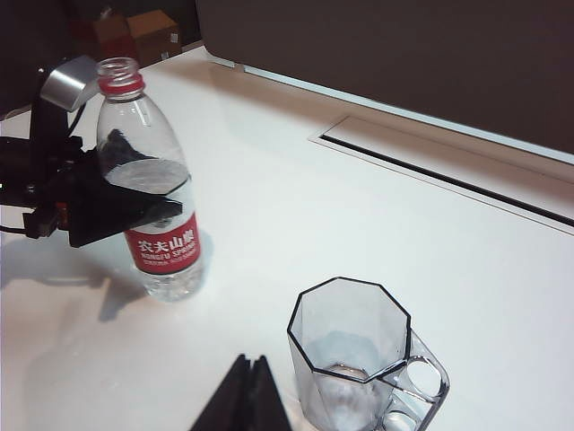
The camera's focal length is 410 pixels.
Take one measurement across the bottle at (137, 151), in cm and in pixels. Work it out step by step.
True span ≈ 22.9 cm
Edge pixels: (105, 60), (189, 294)
Span in pixels = √((189 − 105)² + (294 − 60)²) = 249 px
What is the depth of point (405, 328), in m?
0.262
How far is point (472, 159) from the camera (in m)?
0.596
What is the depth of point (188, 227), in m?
0.370
